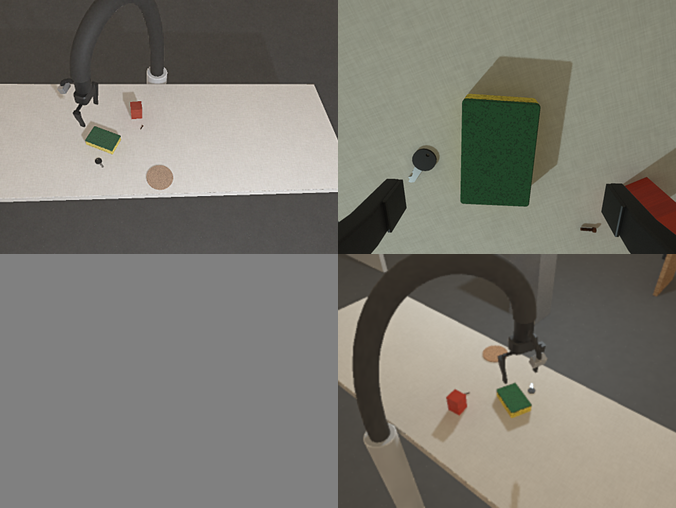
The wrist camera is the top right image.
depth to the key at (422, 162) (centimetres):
26.5
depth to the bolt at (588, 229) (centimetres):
29.8
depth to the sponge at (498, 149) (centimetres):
23.4
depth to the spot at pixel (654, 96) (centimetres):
25.4
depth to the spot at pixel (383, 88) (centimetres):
24.3
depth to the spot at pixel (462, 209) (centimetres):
28.9
